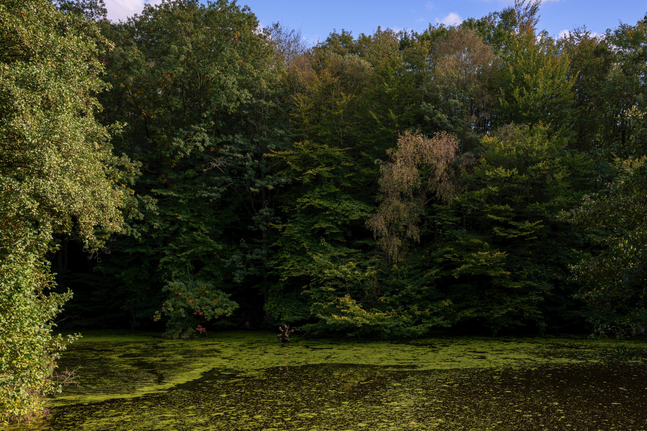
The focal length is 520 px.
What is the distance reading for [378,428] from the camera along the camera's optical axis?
10808mm

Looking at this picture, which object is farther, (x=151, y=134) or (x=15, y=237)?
(x=151, y=134)

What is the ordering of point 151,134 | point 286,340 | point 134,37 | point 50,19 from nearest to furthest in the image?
point 50,19
point 286,340
point 151,134
point 134,37

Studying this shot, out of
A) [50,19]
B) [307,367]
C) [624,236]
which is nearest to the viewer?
[624,236]

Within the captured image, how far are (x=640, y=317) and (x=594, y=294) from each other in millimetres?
701

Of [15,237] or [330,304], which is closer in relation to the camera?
[15,237]

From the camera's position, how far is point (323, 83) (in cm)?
2991

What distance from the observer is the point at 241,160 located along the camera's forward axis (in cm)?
2915

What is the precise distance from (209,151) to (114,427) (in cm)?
1996

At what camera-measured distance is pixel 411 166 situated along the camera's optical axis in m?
24.4

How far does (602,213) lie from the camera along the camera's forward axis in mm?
8333

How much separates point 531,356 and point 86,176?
16.0 m

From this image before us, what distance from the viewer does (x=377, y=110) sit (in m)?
29.2

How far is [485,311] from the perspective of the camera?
24.8m

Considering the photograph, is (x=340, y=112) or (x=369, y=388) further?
(x=340, y=112)

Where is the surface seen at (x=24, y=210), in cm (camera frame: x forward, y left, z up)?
(1128, 603, 8)

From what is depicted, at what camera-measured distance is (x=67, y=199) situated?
12.4 meters

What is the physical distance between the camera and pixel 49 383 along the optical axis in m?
11.0

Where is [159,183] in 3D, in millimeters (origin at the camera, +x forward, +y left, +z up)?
(29925, 8940, 1695)

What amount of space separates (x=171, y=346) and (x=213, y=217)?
8.33 meters

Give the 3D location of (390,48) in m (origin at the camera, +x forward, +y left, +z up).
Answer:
(31.13, -4.02, 9.84)

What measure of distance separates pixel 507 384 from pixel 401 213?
11092 millimetres

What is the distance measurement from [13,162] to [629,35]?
31385mm
